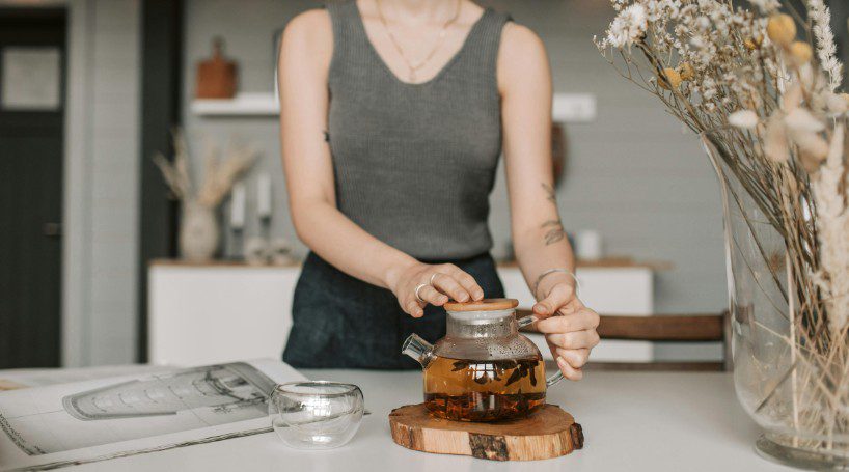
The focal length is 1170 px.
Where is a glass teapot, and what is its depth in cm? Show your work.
Position in the image: (481, 363)
Opposite edges: (404, 346), (559, 380)
Span in pixels = √((559 - 404)² + (380 - 346)²) = 159 px
Actual span ≈ 17.7 cm
Distance from the camera = focal length × actual span / span in pixels = 1170 × 17.7 / 159 = 130.2 cm
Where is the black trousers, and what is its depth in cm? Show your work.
Position in the image: (362, 318)
Opposite edges: (290, 333), (503, 292)
Span in pixels = √((503 - 290)² + (333 - 292)²) = 217 px
Actual span ≈ 35.1 cm
Distance from the camera = focal length × actual span / span in pixels = 1170 × 35.1 / 217 = 189.2 cm
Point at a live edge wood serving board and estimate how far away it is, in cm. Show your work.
Position in the image: (489, 437)
Opposite edges: (389, 426), (582, 439)
Span in pixels = √((582 - 389)² + (439 - 426)²) = 193 px
Actual span ≈ 21.0 cm
Distance from the camera = focal length × actual span / span in pixels = 1170 × 21.0 / 193 = 127.3 cm
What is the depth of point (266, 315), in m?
3.742
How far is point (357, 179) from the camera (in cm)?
192.9
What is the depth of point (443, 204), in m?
1.946
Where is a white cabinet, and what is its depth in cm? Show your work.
Position in the image: (268, 290)
Opposite edges: (152, 315), (650, 303)
Span in pixels = √((650 - 152)² + (315 - 303)²) = 498 px
Actual span ≈ 160.0 cm
Distance from the camera = focal length × actual span / span in pixels = 1170 × 160.0 / 498 = 375.9 cm
